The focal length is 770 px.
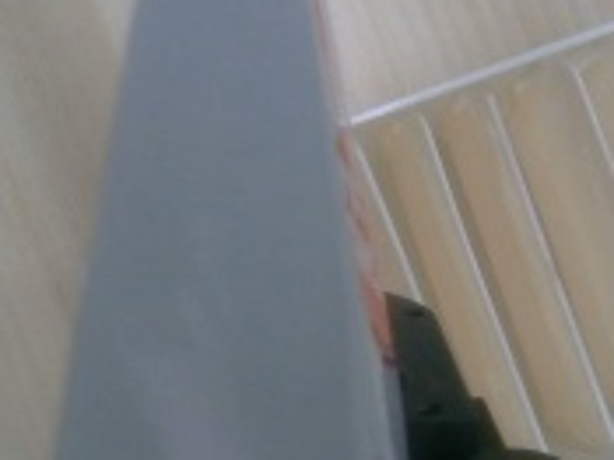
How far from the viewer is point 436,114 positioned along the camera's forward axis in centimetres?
27.4

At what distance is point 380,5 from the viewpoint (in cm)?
31.9

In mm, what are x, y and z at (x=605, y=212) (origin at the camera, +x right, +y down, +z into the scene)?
(105, -6, 272)

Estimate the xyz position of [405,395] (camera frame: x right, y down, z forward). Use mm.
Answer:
(11, 19, 85)

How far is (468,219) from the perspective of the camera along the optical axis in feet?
0.926

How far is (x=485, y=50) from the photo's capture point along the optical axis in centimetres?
32.1

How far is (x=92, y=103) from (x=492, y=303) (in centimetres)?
17.4

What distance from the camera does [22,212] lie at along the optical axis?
0.979 feet

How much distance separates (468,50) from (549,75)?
53 millimetres

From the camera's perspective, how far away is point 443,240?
28.5cm

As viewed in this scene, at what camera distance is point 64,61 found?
0.305 m

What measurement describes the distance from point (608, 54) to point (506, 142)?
0.159ft

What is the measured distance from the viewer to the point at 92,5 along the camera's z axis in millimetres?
308

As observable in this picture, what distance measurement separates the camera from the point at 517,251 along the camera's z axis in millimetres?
276

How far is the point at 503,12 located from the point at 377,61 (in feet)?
0.185

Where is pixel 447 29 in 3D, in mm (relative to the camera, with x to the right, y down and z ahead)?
(57, -81, 321)

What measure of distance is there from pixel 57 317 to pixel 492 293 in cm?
16.9
